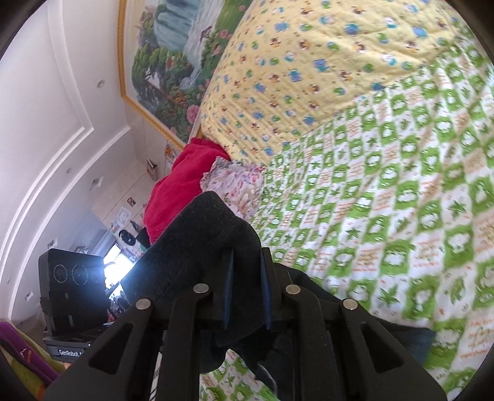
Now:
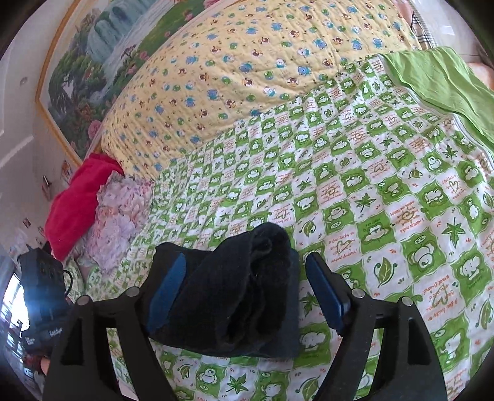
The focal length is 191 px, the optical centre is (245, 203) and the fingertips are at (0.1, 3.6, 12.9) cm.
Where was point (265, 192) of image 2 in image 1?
[406, 205]
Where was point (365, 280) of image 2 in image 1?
out of view
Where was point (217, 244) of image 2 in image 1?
[339, 275]
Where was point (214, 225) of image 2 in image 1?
[338, 243]
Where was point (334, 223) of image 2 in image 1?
out of view
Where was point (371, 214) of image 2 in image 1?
out of view
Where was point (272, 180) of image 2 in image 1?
[414, 188]
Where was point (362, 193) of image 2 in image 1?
out of view
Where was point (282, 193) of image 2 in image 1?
[429, 214]
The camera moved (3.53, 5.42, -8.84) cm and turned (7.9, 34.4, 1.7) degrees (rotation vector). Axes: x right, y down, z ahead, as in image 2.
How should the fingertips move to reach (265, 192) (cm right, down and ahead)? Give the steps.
Match in image 1: (406, 205)
Lens distortion: large, but it mostly cancels out here
Without the rotation = (406, 205) rotated by (-7.9, -34.4, -1.7) degrees = (265, 226)
Disparity in y = 226 − 192 = 34 px
Pixels from centre = 226 − 203 = 23 px
Depth = (focal length × move down − pixels from centre × move ahead) / disparity = (191 × 5.42 − 23 × (-8.84)) / 34 = (1035.22 − (-203.32)) / 34 = 1238.54 / 34 = 36.4 cm
Right of the camera ≈ 3.9 cm
Down from the camera ≈ -2.3 cm
Offset = (right, down, depth) − fingertips = (3.9, -2.3, 36.4) − (0.1, 3.6, 12.9) = (3.8, -5.9, 23.5) cm
Would closing now pinch that exact spot? no
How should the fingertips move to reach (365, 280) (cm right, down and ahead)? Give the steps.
Match in image 1: out of view, so can't triangulate
Estimated depth ≈ 14.0 cm
Right of the camera ≈ 11.1 cm
Down from the camera ≈ 7.1 cm
Offset = (right, down, depth) − fingertips = (11.1, 7.1, 14.0) − (0.1, 3.6, 12.9) = (11.0, 3.5, 1.1) cm
Would closing now pinch that exact spot? no
